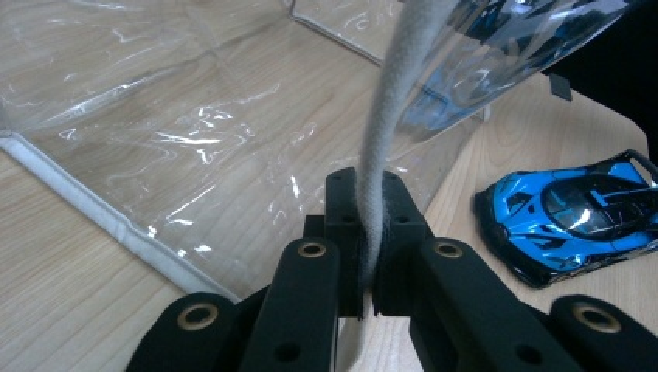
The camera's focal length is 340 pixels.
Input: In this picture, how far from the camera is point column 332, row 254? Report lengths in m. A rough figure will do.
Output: Approximately 0.07m
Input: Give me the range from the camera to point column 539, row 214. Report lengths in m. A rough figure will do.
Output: Approximately 0.19m
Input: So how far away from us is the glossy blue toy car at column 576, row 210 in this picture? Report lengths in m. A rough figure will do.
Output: Approximately 0.19m
